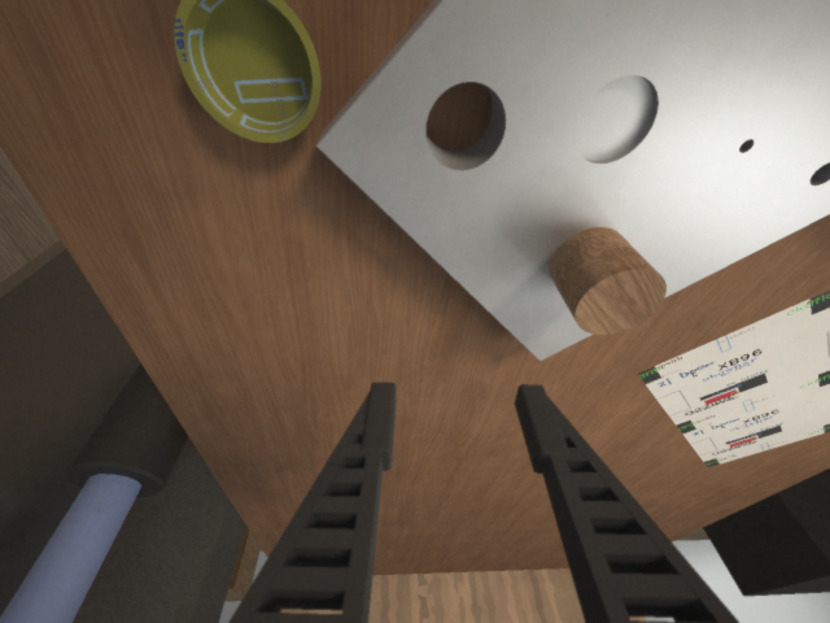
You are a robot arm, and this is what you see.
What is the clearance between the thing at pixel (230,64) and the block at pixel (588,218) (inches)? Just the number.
0.3

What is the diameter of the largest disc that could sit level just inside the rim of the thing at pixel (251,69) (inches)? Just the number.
1.9

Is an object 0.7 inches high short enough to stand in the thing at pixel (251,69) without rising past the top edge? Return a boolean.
False

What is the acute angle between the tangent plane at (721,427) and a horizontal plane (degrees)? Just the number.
0

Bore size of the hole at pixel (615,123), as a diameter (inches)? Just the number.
1.3

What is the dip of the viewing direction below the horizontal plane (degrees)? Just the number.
48

